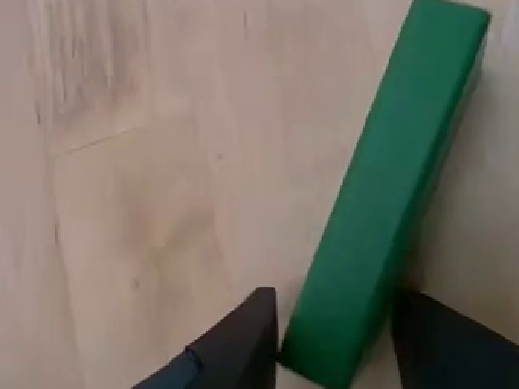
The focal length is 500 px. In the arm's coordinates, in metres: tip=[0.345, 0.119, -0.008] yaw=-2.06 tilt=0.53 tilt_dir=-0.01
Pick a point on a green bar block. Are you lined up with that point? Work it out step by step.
Green bar block: pixel (391, 186)
Going straight down, the gripper lands at: (340, 315)
Offset right in the image ≈ 0.014 m
Offset up in the image ≈ 0.023 m
Image right, in the arm's axes = (cos(yaw), sin(yaw)) = (cos(-2.06), sin(-2.06)) = (-0.470, -0.883)
Image up, in the arm's axes = (-sin(yaw), cos(yaw)) = (0.883, -0.470)
Move = offset right * image right + offset up * image up = 0.014 * (-0.470, -0.883) + 0.023 * (0.883, -0.470) = (0.014, -0.023) m
Target = tip + move = (0.345, 0.119) + (0.014, -0.023) = (0.359, 0.096) m
Length of the move = sqrt(0.014^2 + (-0.023)^2) = 0.027 m
Lined up (within 0.02 m)? 0.027 >= 0.02, so no
